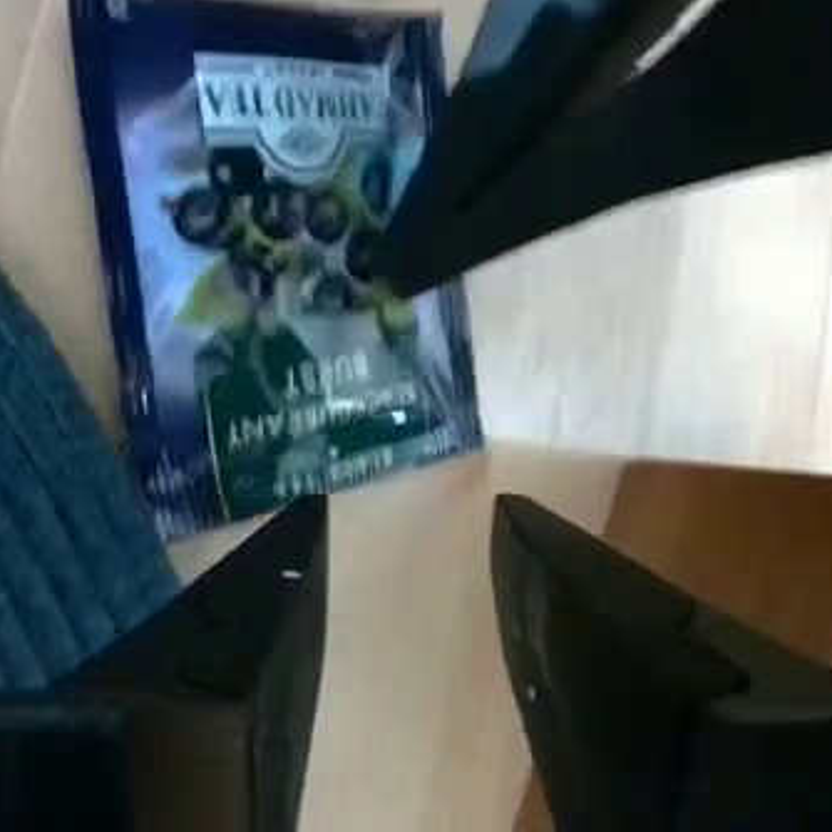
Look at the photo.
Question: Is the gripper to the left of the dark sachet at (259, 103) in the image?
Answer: no

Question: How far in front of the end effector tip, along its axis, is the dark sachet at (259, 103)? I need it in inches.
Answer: Estimated 1.3 inches.

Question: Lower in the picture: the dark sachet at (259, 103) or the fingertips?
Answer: The fingertips are lower in the picture.

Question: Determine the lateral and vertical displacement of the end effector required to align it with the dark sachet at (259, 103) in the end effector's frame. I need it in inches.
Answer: The gripper should go 0.8 inches left and 2.2 inches up.

